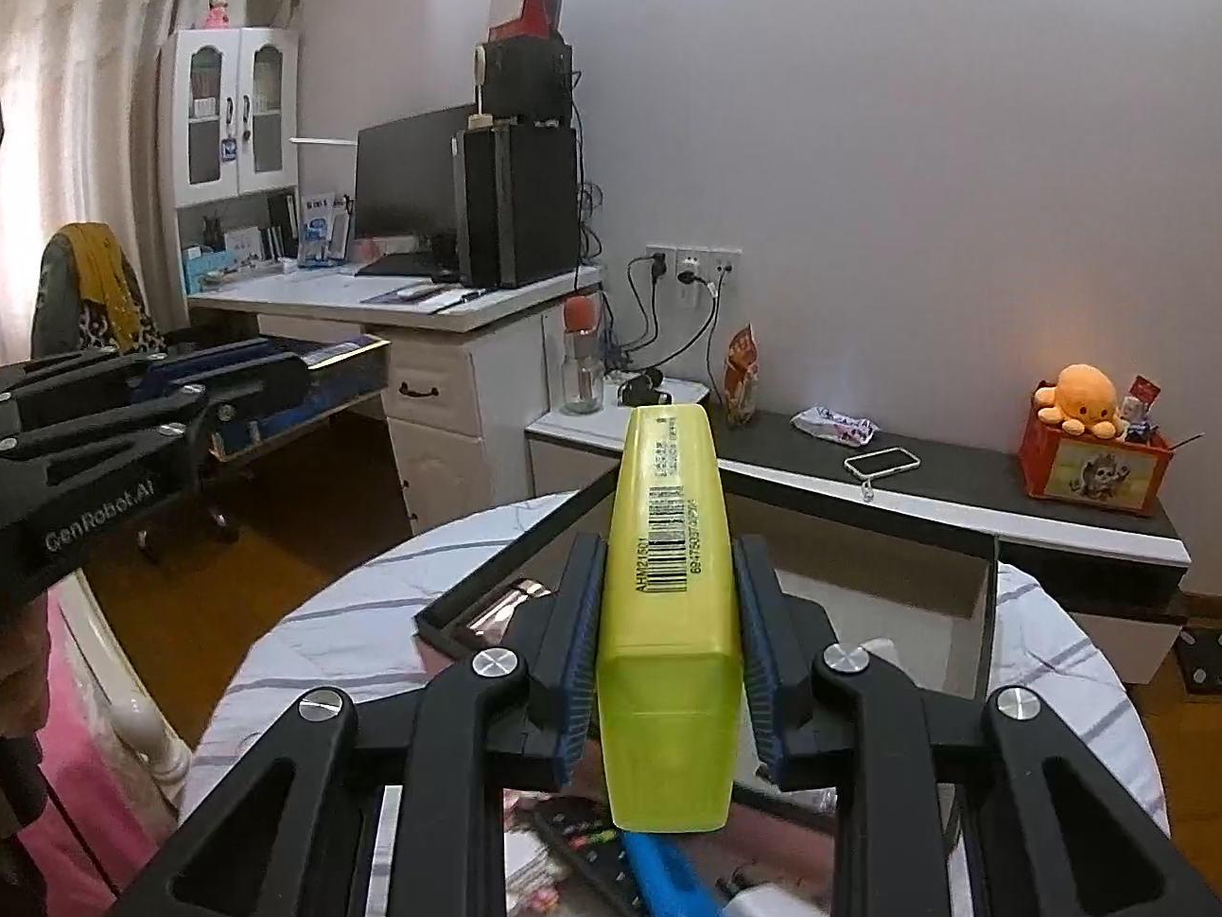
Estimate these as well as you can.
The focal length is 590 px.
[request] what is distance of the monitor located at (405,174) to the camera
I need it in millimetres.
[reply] About 1462 millimetres
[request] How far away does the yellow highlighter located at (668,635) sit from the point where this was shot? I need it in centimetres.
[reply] About 9.0 centimetres
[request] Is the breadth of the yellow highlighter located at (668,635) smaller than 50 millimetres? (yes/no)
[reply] Yes
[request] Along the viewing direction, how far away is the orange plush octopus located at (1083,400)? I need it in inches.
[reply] About 36.9 inches
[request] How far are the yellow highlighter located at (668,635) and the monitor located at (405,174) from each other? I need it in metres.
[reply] About 1.710 metres
